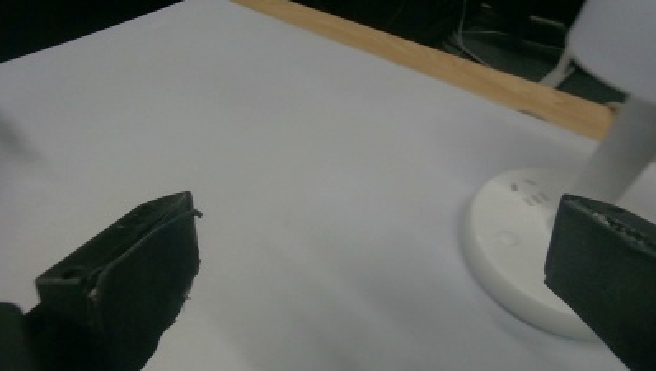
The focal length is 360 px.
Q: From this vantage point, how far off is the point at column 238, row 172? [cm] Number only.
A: 31.1
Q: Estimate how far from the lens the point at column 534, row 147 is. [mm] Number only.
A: 318
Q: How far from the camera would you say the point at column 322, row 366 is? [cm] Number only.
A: 20.2
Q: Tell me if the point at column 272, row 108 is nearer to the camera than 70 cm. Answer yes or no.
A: yes
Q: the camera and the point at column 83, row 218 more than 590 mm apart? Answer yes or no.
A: no
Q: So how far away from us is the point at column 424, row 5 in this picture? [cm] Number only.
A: 162.6
